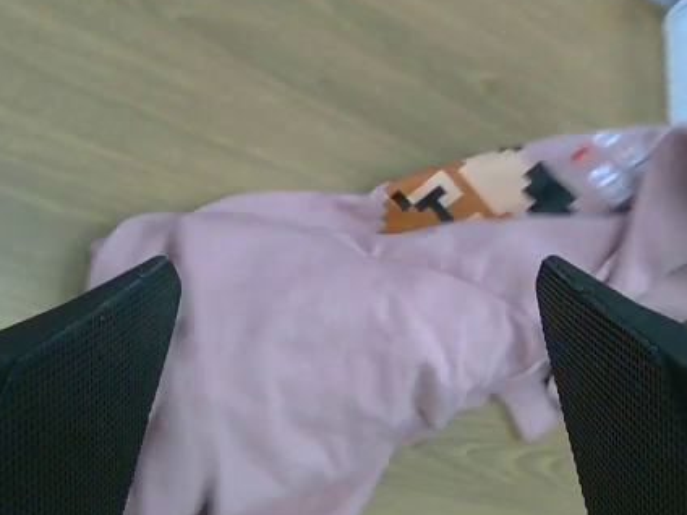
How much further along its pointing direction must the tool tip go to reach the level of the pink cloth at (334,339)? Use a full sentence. Counting only the direction the gripper points, the pink cloth at (334,339) is ahead of the jaw tips by 67 millimetres.
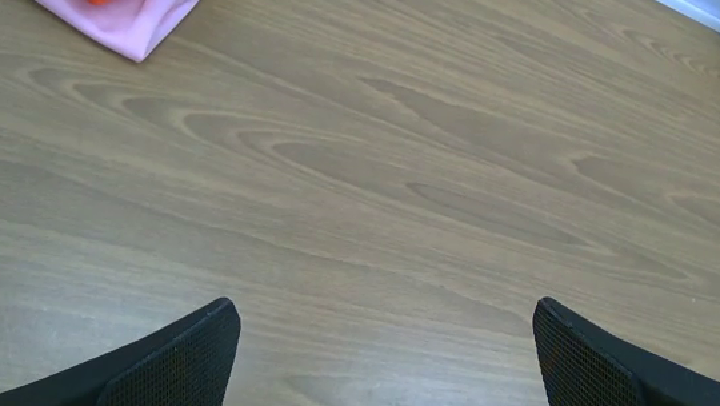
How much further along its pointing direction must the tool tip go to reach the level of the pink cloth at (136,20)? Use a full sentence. Counting only the direction the gripper points, the pink cloth at (136,20) is ahead of the jaw tips by 228 millimetres.
